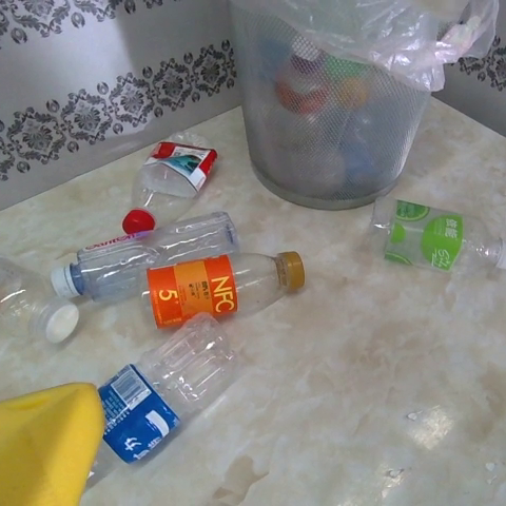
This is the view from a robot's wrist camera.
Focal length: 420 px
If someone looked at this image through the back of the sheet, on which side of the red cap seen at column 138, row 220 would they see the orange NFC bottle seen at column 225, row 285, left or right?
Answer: Left
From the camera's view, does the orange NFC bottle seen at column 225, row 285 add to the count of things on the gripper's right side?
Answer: No
